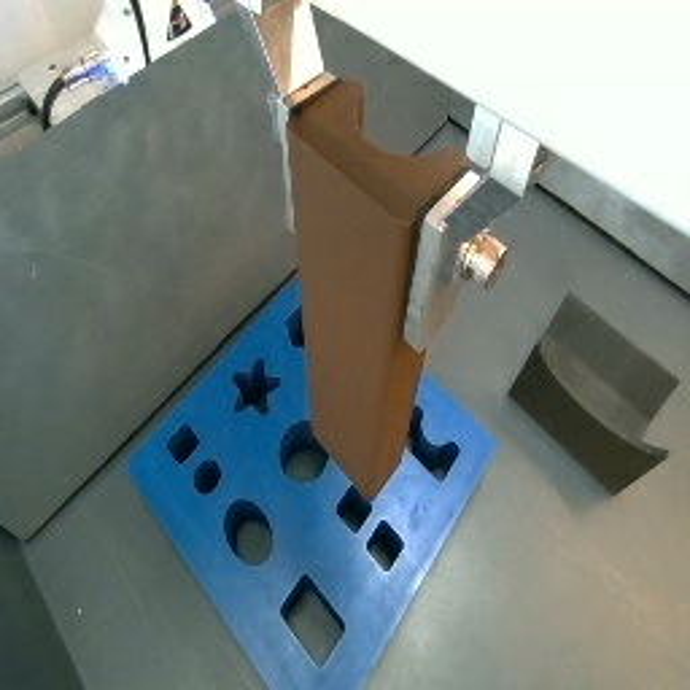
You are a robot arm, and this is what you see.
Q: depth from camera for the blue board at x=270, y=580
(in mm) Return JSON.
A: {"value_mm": 315}
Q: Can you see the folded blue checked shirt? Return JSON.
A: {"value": false}
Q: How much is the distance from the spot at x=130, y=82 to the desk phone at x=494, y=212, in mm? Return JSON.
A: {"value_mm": null}
